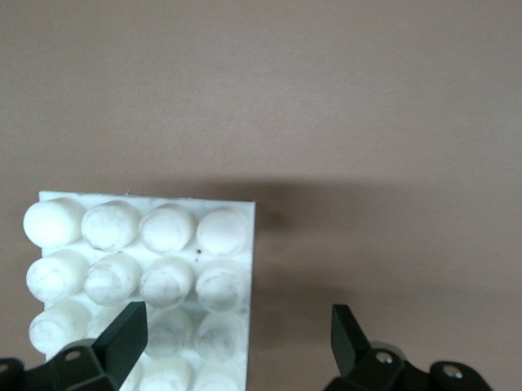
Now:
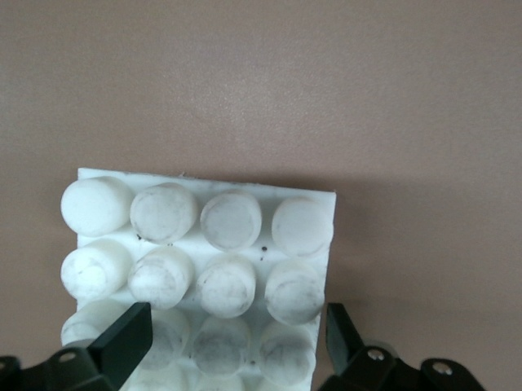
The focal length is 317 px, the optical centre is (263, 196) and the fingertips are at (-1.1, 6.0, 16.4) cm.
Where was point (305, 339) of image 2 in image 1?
[230, 323]
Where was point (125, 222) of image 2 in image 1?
[79, 235]
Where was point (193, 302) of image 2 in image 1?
[140, 298]
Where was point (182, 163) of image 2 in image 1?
[128, 183]
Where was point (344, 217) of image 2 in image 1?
[266, 221]
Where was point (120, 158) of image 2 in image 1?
[77, 181]
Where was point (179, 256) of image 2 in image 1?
[126, 260]
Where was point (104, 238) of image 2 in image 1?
[64, 249]
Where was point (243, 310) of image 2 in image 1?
[179, 303]
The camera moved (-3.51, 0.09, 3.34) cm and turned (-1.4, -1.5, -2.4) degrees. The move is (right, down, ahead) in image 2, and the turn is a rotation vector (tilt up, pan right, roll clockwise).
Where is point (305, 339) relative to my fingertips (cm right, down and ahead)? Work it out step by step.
Match in image 1: (230, 323)
Lens distortion: small
With the camera's turn undone = (230, 323) rotated by (1.4, 1.5, 2.4) degrees = (234, 312)
Shift in x = 234 - 305 = -71 px
Pixels from centre = 234 - 263 = -29 px
Depth = (focal length * move right - pixels from centre * move ahead) / shift = (317 * (-3.51) - (-29) * 3.34) / (-71) = (-1112.67 - (-96.86)) / (-71) = -1015.81 / (-71) = 14.3 cm
Right of the camera = (x - centre x) * depth / focal length = (305 - 263) * 14.3 / 317 = 1.9 cm
Down from the camera = (y - centre y) * depth / focal length = (339 - 196) * 14.3 / 317 = 6.5 cm
Offset = (right, down, depth) - fingertips = (1.9, 6.5, 14.3) - (-1.1, 6.0, 16.4) = (3.0, 0.5, -2.1) cm
Between the fingers? maybe
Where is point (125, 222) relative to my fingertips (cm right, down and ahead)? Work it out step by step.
Match in image 1: (79, 235)
Lens distortion: small
With the camera's turn undone = (79, 235) rotated by (1.4, 1.5, 2.4) degrees = (89, 219)
Shift in x = 89 - 125 = -36 px
Pixels from centre = 89 - 263 = -174 px
Depth = (focal length * move right - pixels from centre * move ahead) / shift = (317 * (-3.51) - (-174) * 3.34) / (-36) = (-1112.67 - (-581.16)) / (-36) = -531.51 / (-36) = 14.8 cm
Right of the camera = (x - centre x) * depth / focal length = (125 - 263) * 14.8 / 317 = -6.4 cm
Down from the camera = (y - centre y) * depth / focal length = (222 - 196) * 14.8 / 317 = 1.2 cm
Offset = (right, down, depth) - fingertips = (-6.4, 1.2, 14.8) - (-1.1, 6.0, 16.4) = (-5.3, -4.8, -1.6) cm
Between the fingers? no
